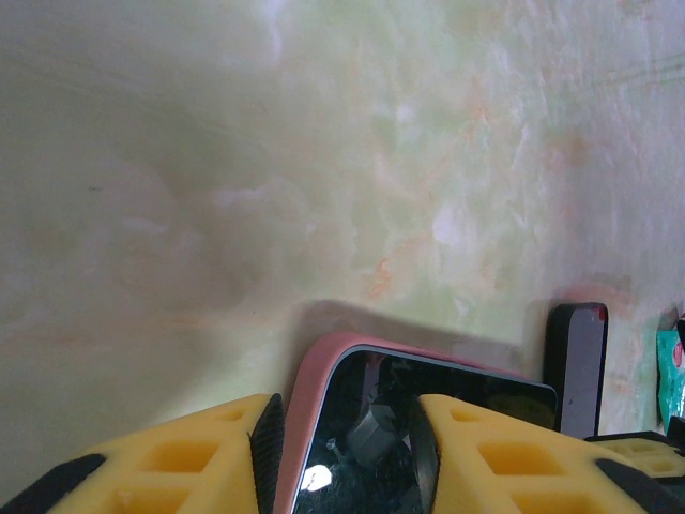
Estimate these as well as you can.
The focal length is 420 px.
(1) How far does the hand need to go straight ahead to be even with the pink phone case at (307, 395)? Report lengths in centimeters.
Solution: 1.2 cm
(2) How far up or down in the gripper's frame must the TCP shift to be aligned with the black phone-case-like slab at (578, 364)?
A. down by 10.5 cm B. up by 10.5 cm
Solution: A.
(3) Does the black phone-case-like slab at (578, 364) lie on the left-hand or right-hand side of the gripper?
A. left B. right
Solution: B.
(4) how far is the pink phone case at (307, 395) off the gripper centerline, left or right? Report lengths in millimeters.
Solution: left by 11 mm
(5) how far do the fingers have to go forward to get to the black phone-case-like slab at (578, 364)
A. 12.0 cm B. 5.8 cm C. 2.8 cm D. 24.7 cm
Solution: A.
